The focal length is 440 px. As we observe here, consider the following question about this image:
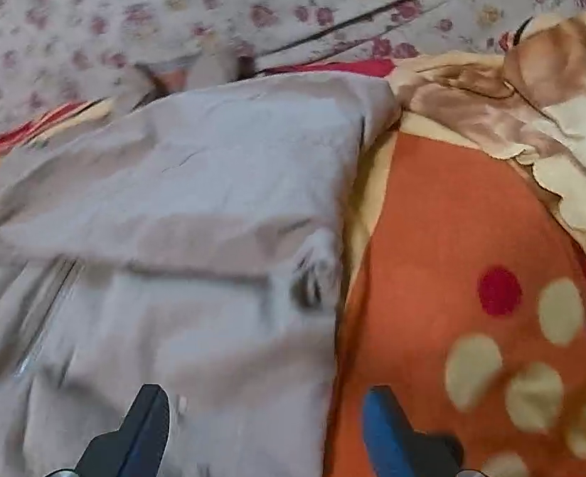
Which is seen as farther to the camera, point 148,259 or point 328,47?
point 328,47

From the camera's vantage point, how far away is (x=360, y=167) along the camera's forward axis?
0.32m

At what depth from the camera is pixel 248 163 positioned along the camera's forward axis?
29.1 centimetres

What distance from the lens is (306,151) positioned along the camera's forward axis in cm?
28.9

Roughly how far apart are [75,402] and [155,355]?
0.192 feet

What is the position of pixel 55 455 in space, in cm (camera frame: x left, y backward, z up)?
(13.1, -19.5, -11.8)

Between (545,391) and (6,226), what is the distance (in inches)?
17.42

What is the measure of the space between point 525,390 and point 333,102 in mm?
243

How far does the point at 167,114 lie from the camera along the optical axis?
367mm

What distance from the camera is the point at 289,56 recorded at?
1.464 feet

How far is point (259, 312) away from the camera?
0.752ft

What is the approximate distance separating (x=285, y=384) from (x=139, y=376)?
0.10 m

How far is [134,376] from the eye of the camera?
0.812 ft

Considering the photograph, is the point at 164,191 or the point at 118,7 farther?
the point at 118,7

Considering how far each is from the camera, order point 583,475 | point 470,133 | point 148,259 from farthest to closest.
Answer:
1. point 470,133
2. point 148,259
3. point 583,475

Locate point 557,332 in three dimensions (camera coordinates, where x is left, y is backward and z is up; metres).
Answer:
(-0.146, -0.205, -0.047)

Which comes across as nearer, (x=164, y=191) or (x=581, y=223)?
(x=581, y=223)

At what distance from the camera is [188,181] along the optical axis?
0.974 ft

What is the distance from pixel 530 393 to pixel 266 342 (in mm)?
141

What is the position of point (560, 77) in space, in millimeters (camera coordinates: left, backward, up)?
(-233, -314, 145)

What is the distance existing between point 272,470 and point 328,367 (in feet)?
0.19

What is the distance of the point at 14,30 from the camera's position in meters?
0.52

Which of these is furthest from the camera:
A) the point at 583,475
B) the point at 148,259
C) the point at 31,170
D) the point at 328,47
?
the point at 328,47
